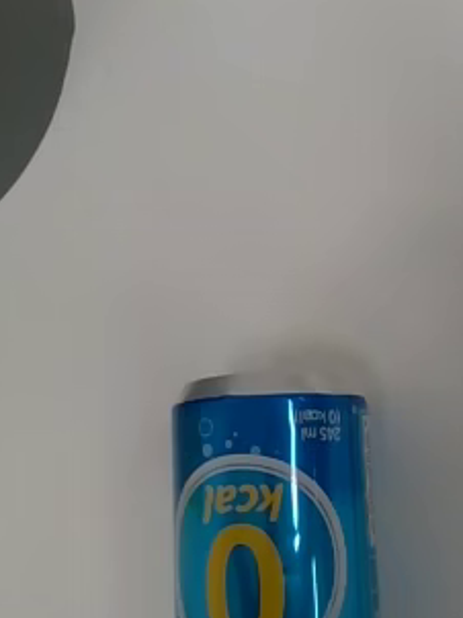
> Roughly how far is the spot at <39, 60> from the spot at <17, 154> in the actual scene?
A. 2.2 cm B. 3.6 cm
B
> Please report the distance between the lens and the spot at <3, 547>.
A. 71.9 cm B. 18.7 cm C. 29.3 cm D. 45.9 cm
C
> Range to the spot at <398, 244>?
A. 23.4 cm B. 15.2 cm
A
> What's the distance from my viewpoint to the spot at <189, 549>?
A. 37.5 cm B. 19.6 cm C. 5.3 cm D. 10.2 cm
B
> Guess how far the spot at <39, 60> is from the lens.
A. 30.4 cm B. 55.3 cm
A
> From where this photo was taken, how far away is the spot at <289, 555>?
A. 37.9 cm B. 9.1 cm C. 18.6 cm
C
> Please tell me the depth of the spot at <17, 154> as seen from the camera.
A. 8.9 cm B. 31.3 cm C. 4.8 cm D. 16.7 cm
B
> distance the spot at <189, 549> and the spot at <289, 555>
A. 5.3 cm B. 1.2 cm C. 0.6 cm D. 2.6 cm
D
